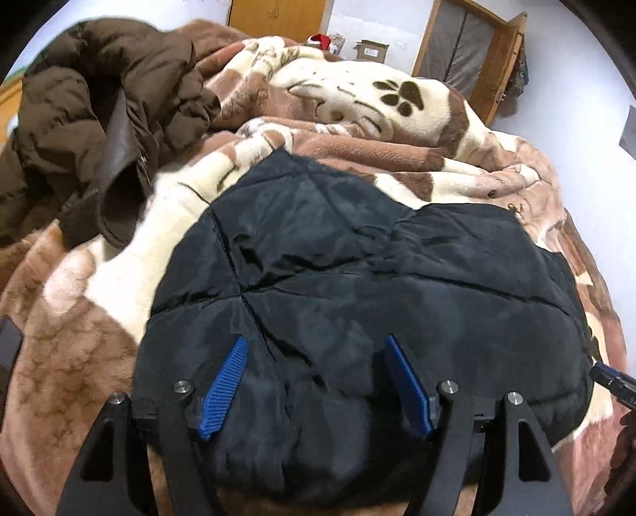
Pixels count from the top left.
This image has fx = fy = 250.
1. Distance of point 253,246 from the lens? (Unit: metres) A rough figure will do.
Maybe 0.15 metres.
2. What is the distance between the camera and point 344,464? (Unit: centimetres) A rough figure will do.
Roughly 9 centimetres.
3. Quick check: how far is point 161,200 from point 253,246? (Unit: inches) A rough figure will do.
That's roughly 8 inches.
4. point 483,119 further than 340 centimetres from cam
No.
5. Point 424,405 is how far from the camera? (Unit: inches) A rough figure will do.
Roughly 3 inches.
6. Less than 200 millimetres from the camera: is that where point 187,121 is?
No.
